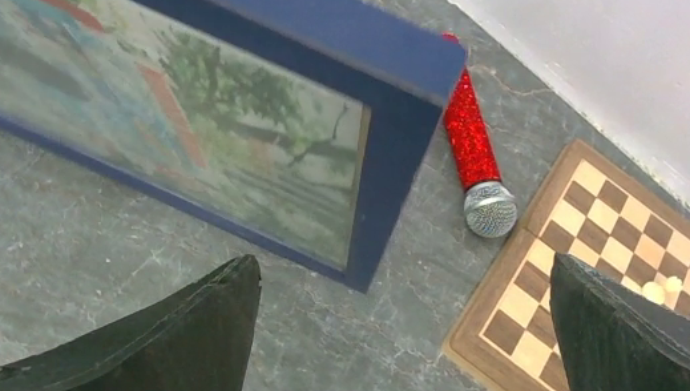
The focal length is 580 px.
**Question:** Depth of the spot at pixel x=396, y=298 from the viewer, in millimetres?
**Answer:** 515

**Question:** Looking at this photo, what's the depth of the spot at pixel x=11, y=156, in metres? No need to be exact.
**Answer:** 0.51

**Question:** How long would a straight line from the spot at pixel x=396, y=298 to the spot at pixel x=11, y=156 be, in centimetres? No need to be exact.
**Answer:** 35

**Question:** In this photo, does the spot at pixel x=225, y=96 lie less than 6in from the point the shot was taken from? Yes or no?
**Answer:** No.

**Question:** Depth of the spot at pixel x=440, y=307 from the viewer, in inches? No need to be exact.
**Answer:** 20

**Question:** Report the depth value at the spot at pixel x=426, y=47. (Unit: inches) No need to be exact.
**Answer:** 6

